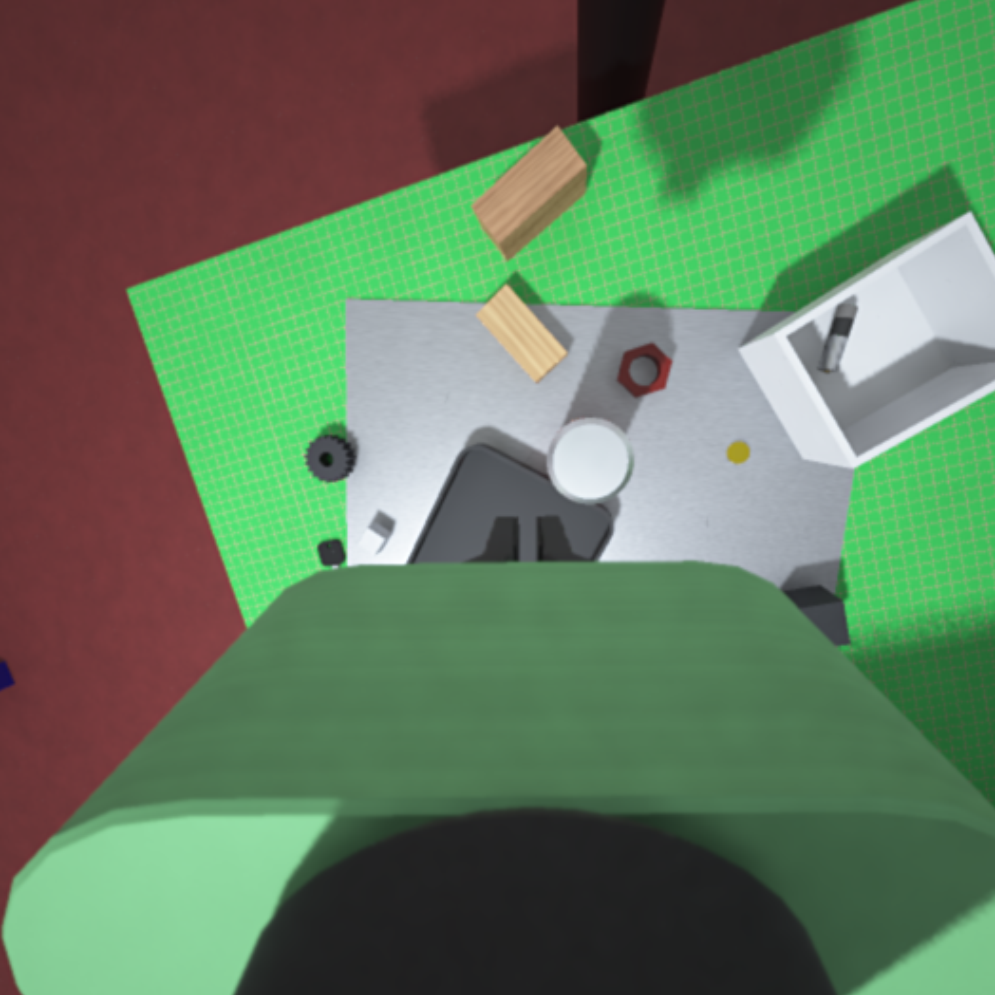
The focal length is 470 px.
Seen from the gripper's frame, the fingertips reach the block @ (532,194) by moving 4 mm right, 164 mm up and 262 mm forward.
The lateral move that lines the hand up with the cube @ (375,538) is 137 mm left.
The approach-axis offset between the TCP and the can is 136 mm.
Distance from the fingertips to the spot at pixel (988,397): 442 mm.
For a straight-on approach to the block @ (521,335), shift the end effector 4 mm left and 64 mm up.
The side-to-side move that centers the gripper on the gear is 187 mm left.
